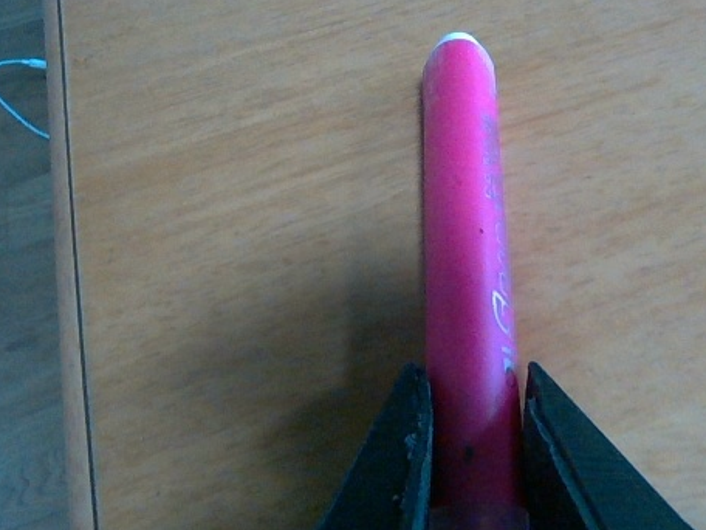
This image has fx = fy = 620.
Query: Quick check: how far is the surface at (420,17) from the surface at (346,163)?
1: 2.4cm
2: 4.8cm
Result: 2: 4.8cm
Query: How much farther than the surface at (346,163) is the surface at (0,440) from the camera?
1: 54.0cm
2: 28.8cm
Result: 1: 54.0cm
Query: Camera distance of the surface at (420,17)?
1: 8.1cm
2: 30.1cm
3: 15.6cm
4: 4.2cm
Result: 3: 15.6cm
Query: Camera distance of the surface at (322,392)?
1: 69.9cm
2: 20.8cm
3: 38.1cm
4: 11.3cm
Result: 4: 11.3cm
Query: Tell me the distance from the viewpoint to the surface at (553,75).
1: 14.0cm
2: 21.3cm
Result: 1: 14.0cm
